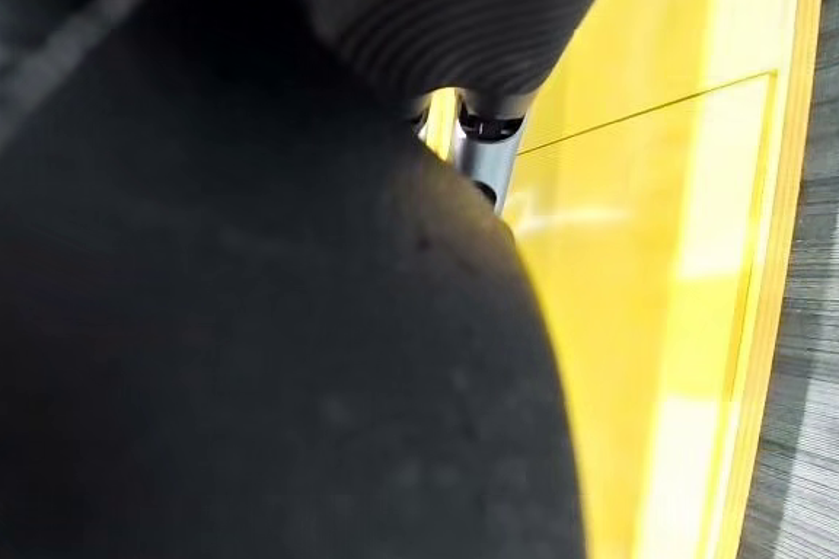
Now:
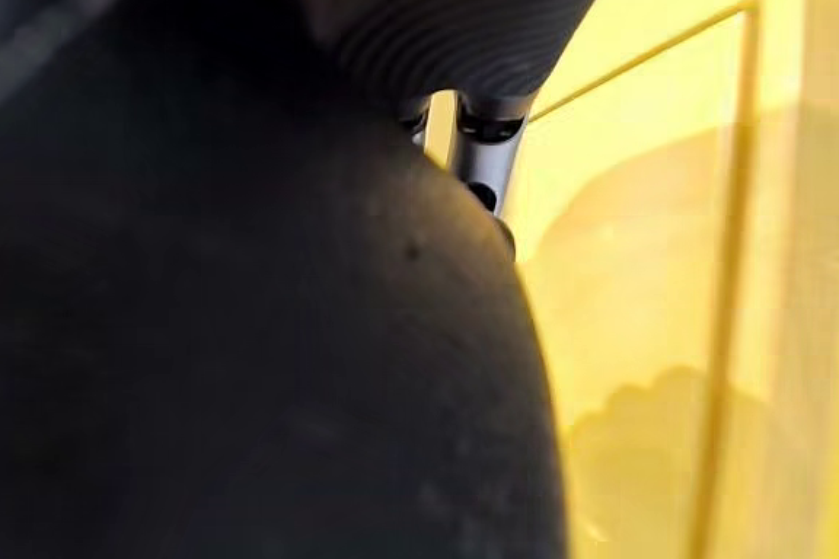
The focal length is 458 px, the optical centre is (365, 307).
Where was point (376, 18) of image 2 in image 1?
on the gripper
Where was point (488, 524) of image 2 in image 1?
on the gripper
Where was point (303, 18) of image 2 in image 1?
on the gripper
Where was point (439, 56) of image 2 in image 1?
on the gripper
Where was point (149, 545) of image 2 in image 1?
on the gripper
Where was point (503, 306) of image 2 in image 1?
on the gripper
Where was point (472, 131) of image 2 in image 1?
on the gripper
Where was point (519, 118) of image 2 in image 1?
on the gripper
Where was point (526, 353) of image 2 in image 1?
on the gripper
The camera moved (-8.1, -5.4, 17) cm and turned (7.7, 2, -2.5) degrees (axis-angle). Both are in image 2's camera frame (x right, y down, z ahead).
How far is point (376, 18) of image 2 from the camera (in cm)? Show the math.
Match in image 1: it moves with the camera, so can't triangulate
Depth by eye: about 6.0 cm
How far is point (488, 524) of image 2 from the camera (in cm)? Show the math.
Match in image 1: it moves with the camera, so can't triangulate
Depth by eye: about 4.6 cm
